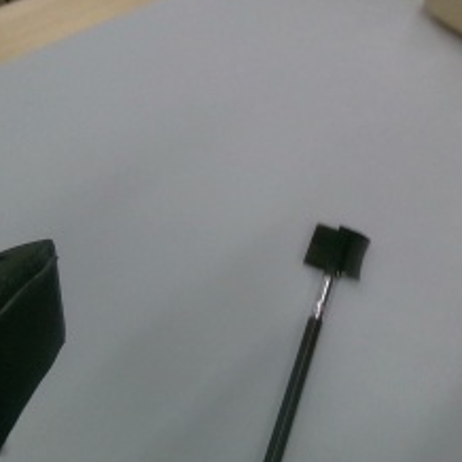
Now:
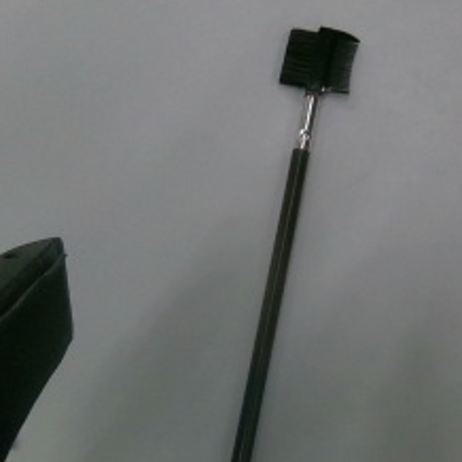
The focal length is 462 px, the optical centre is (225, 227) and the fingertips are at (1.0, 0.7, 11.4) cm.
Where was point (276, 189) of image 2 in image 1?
[291, 347]
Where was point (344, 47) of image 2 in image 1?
[358, 244]
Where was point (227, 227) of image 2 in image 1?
[245, 374]
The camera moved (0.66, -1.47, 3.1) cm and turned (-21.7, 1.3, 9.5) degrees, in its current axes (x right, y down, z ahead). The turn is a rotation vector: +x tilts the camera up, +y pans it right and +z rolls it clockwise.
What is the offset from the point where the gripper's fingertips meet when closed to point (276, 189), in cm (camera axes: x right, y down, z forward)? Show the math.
Same point in image 1: (291, 347)
Lens distortion: small
Corrected for the turn = (291, 347) rotated by (21.7, -1.3, -9.5) degrees = (283, 158)
Shift in y = 158 - 189 = -31 px
Pixels from centre = 158 - 227 = -69 px
Depth = (focal length * move down - pixels from centre * move ahead) / shift = (462 * (-1.47) - (-69) * 3.1) / (-31) = (-679.14 - (-213.9)) / (-31) = -465.24 / (-31) = 15.0 cm
Right of the camera = (x - centre x) * depth / focal length = (276 - 225) * 15.0 / 462 = 1.7 cm
Down from the camera = (y - centre y) * depth / focal length = (189 - 227) * 15.0 / 462 = -1.2 cm
From the fingertips = (right, down, depth) - fingertips = (1.7, -1.2, 15.0) - (1.0, 0.7, 11.4) = (0.7, -1.9, 3.6) cm
Between the fingers? no
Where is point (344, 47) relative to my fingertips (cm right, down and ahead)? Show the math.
Same point in image 1: (358, 244)
Lens distortion: small
Corrected for the turn = (358, 244) rotated by (21.7, -1.3, -9.5) degrees = (341, 40)
Shift in y = 40 - 47 = -7 px, too small to triangulate
Depth by eye ≈ 16.5 cm
Right of the camera = (x - centre x) * depth / focal length = (344 - 225) * 16.5 / 462 = 4.2 cm
Down from the camera = (y - centre y) * depth / focal length = (47 - 227) * 16.5 / 462 = -6.4 cm
From the fingertips = (right, down, depth) - fingertips = (4.2, -6.4, 16.5) - (1.0, 0.7, 11.4) = (3.2, -7.1, 5.1) cm
Between the fingers? no
